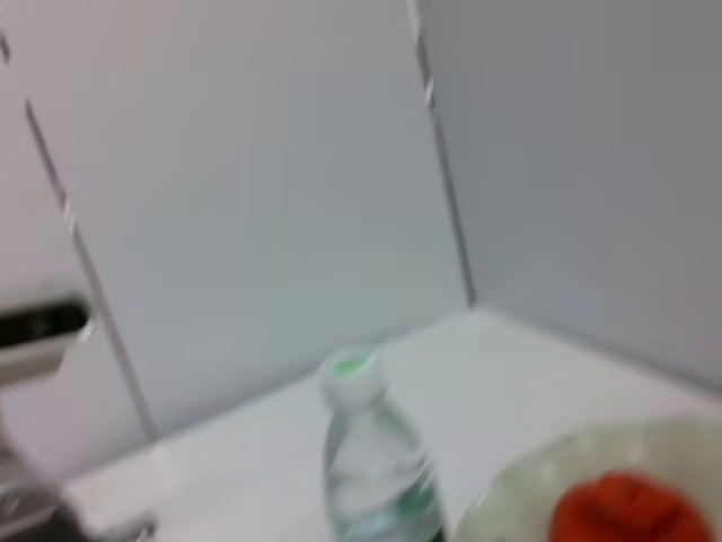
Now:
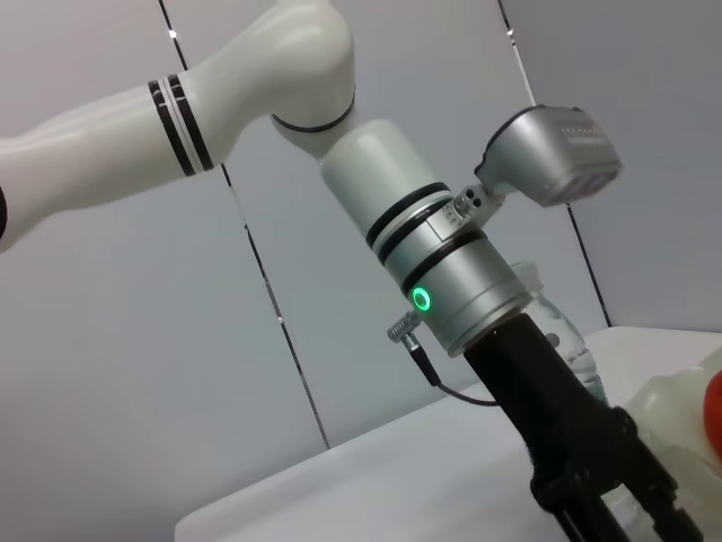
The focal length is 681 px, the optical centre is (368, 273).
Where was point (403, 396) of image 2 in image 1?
[243, 376]
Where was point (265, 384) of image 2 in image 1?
[74, 365]
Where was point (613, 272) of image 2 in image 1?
[482, 251]
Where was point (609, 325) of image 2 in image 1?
[471, 303]
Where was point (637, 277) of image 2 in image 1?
[506, 263]
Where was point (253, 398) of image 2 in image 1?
[58, 381]
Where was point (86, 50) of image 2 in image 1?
out of view
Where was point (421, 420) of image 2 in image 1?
[259, 410]
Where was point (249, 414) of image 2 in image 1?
[54, 400]
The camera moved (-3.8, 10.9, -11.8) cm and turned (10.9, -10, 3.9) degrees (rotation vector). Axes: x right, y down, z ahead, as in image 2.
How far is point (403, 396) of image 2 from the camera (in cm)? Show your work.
In image 1: (243, 376)
Lens distortion: small
Corrected for the turn = (243, 376) rotated by (-10.9, 10, -3.9) degrees = (372, 516)
Parallax in y = 516 − 396 = 120 px
Pixels from centre = 516 − 273 = 243 px
Depth = (focal length × move down − pixels from centre × move ahead) ÷ parallax = (681 × 10.9 − 243 × (-11.8)) ÷ 120 = (7422.9 − (-2867.4)) ÷ 120 = 10290.3 ÷ 120 = 85.8 cm
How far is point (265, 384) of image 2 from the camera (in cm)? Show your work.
In image 1: (74, 365)
Lens distortion: small
Corrected for the turn = (74, 365) rotated by (-10.9, 10, -3.9) degrees = (208, 509)
Parallax in y = 509 − 384 = 125 px
Pixels from centre = 509 − 273 = 236 px
Depth = (focal length × move down − pixels from centre × move ahead) ÷ parallax = (681 × 10.9 − 236 × (-11.8)) ÷ 125 = (7422.9 − (-2784.8)) ÷ 125 = 10207.7 ÷ 125 = 81.7 cm
